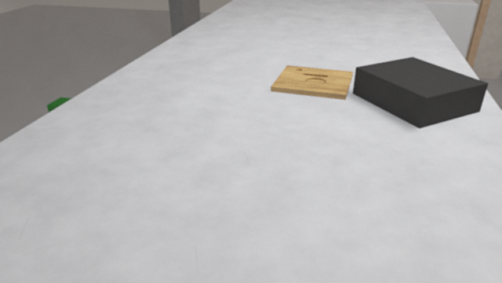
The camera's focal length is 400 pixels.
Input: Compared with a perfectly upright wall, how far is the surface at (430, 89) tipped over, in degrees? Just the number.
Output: 90
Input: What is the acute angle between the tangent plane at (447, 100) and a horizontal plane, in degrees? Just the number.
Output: 90
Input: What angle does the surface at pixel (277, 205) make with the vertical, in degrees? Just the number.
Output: 90
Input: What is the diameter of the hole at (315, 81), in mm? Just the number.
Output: 39
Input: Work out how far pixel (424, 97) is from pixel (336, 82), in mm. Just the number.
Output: 192
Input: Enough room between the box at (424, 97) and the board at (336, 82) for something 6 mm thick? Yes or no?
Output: yes
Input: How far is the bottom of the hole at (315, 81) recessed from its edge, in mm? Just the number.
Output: 3
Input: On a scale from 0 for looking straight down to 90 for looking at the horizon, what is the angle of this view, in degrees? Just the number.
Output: 61
